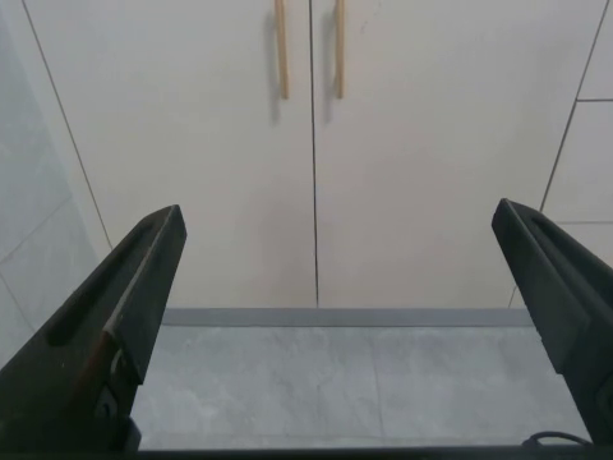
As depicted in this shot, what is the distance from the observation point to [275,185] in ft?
2.484

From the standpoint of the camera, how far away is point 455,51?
0.612 m

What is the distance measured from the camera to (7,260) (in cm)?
61.4

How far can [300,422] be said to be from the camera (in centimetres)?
83.4

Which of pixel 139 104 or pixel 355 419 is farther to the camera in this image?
pixel 355 419

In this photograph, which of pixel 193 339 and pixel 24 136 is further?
pixel 193 339

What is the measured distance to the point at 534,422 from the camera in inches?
31.70

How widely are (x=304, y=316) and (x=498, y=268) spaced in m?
0.453

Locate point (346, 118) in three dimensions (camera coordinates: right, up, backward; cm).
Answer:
(6.6, 18.3, -67.8)

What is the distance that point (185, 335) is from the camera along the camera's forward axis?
1025 millimetres

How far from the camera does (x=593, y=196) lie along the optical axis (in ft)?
2.441

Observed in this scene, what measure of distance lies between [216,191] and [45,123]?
0.304m

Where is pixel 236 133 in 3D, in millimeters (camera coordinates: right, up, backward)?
(-117, 163, -701)

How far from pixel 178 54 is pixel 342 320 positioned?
0.678m

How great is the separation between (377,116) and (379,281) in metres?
0.365

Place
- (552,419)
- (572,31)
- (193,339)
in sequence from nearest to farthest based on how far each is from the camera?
(572,31), (552,419), (193,339)

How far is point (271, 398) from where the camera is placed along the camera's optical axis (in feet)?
2.896

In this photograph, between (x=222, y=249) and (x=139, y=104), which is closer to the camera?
(x=139, y=104)

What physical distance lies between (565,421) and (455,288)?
1.093ft

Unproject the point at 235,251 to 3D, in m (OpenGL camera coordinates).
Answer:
(-0.144, -0.044, -0.846)

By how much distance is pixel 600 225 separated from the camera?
0.783 metres

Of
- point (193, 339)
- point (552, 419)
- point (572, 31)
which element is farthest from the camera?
point (193, 339)

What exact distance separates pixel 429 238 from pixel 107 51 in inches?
25.37
